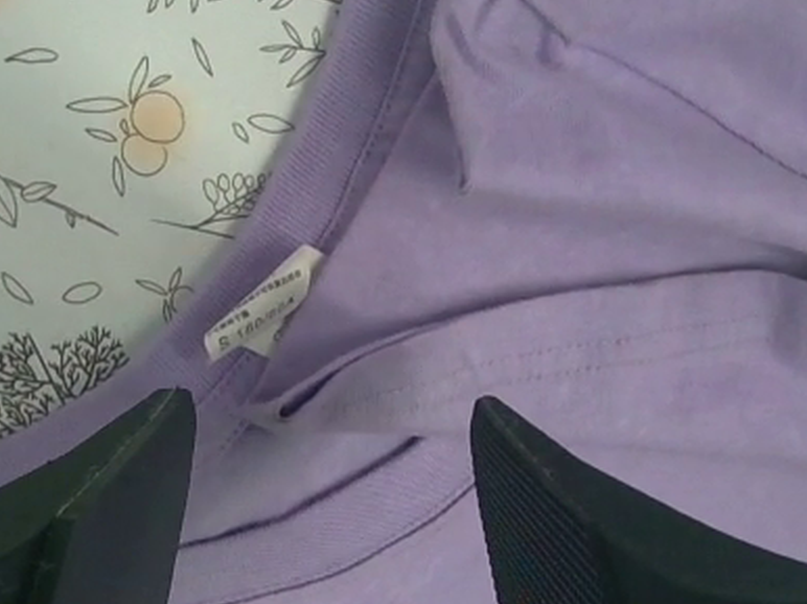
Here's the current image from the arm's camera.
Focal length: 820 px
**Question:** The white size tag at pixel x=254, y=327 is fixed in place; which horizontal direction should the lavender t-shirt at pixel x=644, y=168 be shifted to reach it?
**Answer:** left

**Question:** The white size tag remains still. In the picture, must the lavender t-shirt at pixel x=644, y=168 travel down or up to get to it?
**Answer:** down

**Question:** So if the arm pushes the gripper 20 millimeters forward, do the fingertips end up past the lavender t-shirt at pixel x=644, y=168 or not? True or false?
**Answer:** false

